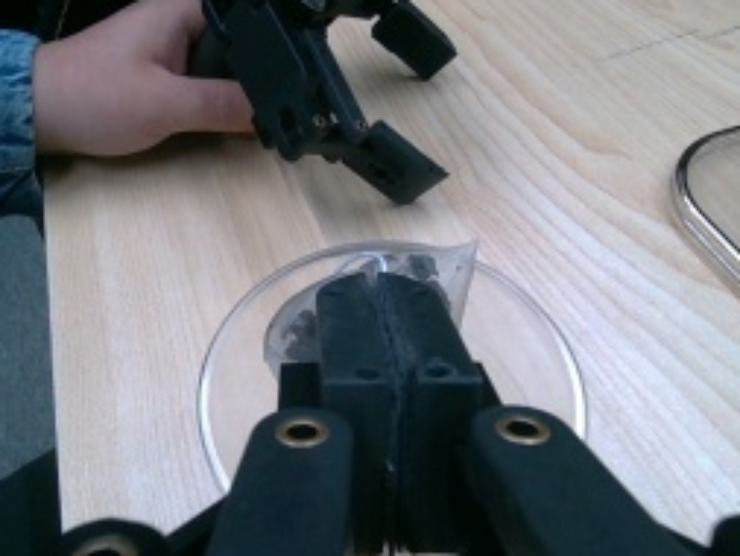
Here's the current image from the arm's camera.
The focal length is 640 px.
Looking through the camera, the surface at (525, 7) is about 382 mm away.
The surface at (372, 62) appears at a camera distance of 353 mm.
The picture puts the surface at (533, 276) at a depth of 252 mm.
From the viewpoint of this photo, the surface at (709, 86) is 321 mm away.
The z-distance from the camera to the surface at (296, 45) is 233 mm.
